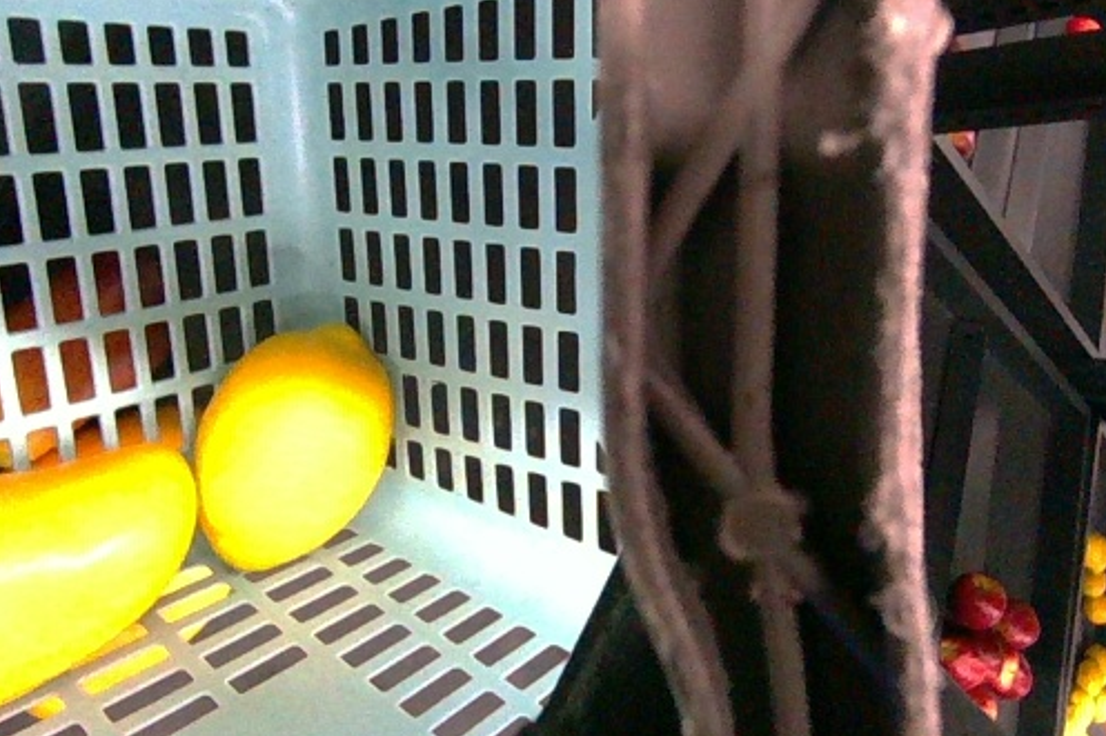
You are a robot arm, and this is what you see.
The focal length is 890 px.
After the wrist spins the camera 360 degrees about its viewing axis, where does the mango seen at (27, 570) appear, left or right?
a: right
b: left
-> b: left
If the lemon seen at (292, 436) were pushed sideways until it fit snugly against the mango seen at (27, 570), which way would it travel in the photo, right or left?
a: left
b: right
-> a: left
Sliding the lemon seen at (292, 436) straight sideways out of the frame, which way is the longer trip, left or right?
a: right
b: left
-> a: right
